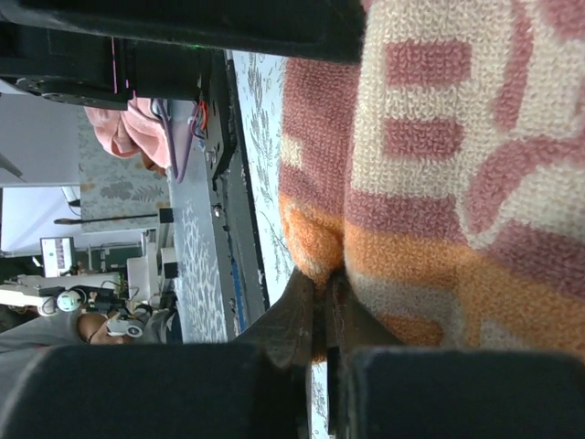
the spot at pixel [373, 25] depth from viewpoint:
8.7 centimetres
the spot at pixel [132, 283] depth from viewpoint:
105.6 centimetres
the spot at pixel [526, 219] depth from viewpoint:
6.6 centimetres
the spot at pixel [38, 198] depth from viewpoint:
290.9 centimetres
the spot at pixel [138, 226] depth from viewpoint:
228.3 centimetres
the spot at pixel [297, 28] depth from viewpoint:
10.1 centimetres
